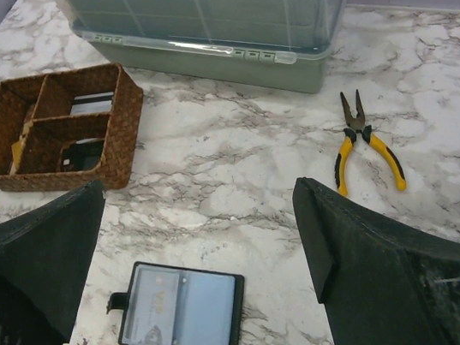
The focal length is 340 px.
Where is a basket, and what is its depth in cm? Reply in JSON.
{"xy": [53, 131], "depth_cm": 57.0}
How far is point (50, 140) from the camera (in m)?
0.574
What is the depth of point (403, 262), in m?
0.067
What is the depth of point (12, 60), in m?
0.756
